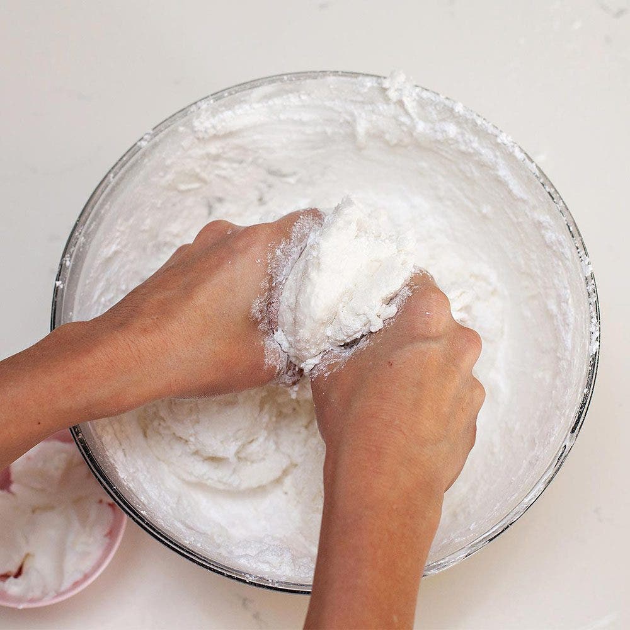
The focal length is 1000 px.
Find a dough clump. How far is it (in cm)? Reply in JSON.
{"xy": [343, 283], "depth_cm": 50.1}
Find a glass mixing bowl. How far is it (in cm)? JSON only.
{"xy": [251, 91], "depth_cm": 55.8}
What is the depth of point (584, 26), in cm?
63.9
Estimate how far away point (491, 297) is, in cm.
57.8
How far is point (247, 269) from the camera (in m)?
0.510
